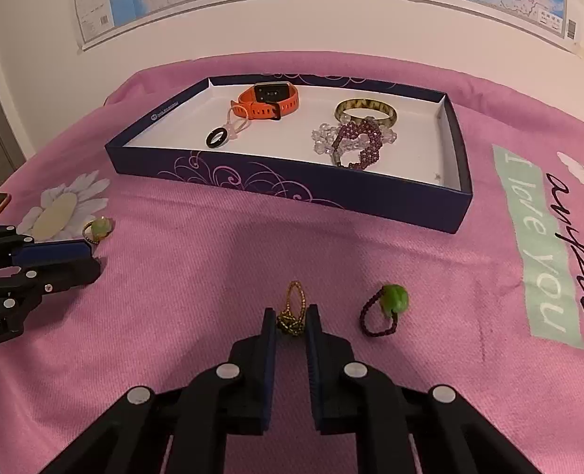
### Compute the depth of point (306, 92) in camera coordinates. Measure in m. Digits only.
0.303

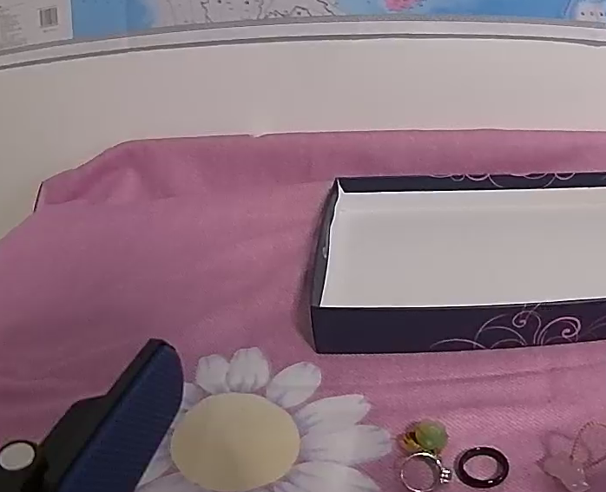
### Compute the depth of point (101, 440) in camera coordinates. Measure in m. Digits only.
0.082

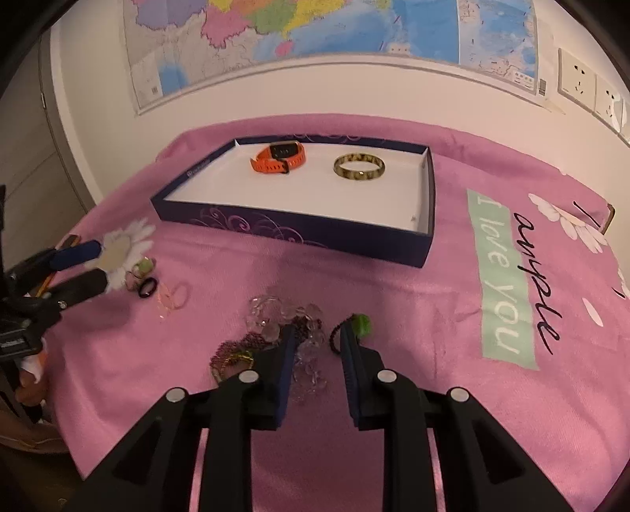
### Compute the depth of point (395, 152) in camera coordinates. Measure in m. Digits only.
0.272

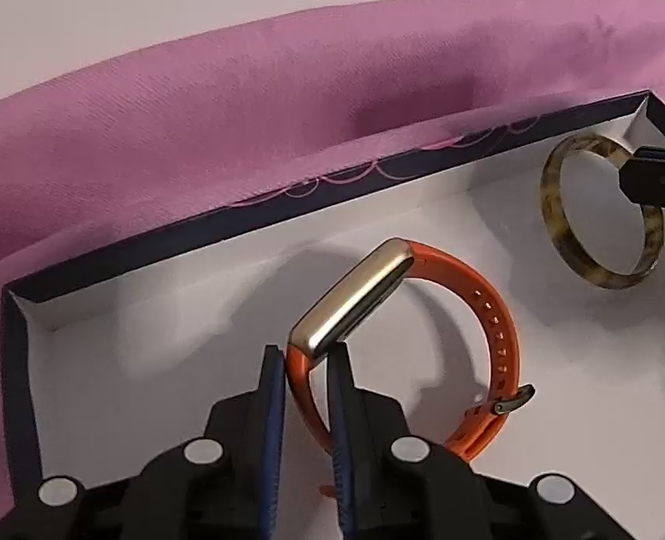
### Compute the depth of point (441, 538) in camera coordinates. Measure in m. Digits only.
0.061

